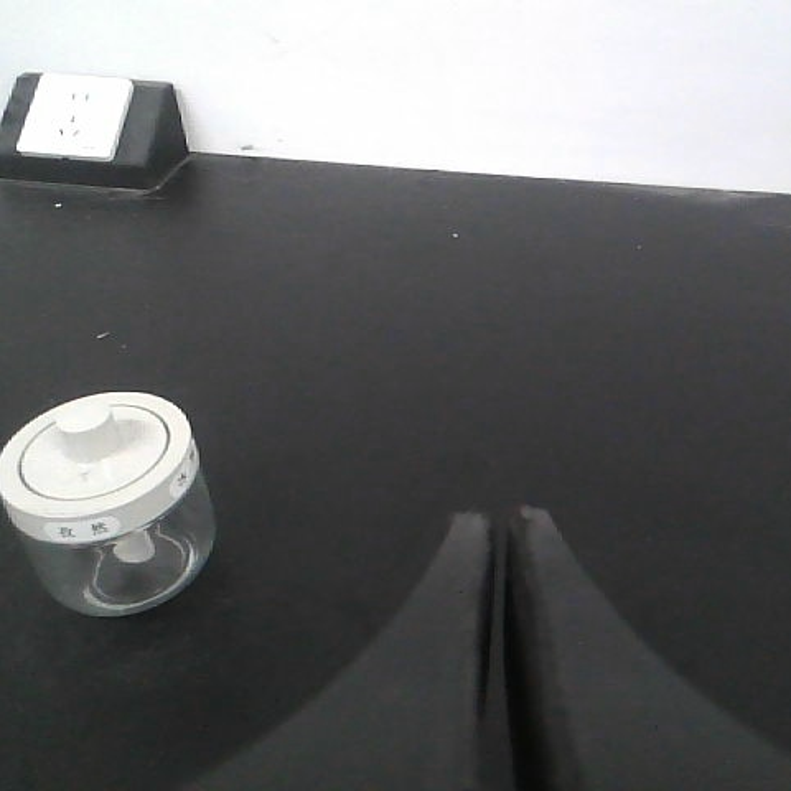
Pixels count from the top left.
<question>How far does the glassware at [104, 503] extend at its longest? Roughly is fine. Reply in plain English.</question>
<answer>The maximum extent of the glassware at [104, 503] is roughly 10 centimetres.</answer>
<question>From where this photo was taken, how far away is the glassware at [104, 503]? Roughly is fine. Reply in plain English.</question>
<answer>The distance from the camera to the glassware at [104, 503] is 34 centimetres.</answer>
